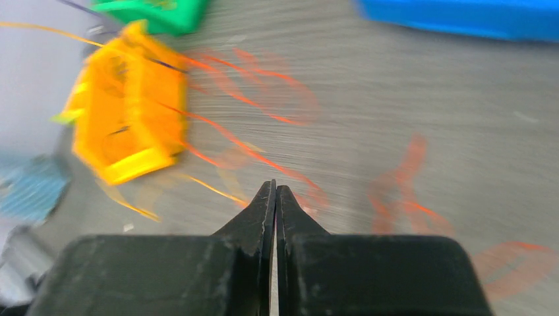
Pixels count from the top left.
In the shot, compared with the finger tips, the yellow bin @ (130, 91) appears higher.
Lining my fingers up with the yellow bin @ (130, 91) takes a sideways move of 16.7 centimeters to the left.
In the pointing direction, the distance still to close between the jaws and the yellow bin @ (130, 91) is 17.9 centimeters.
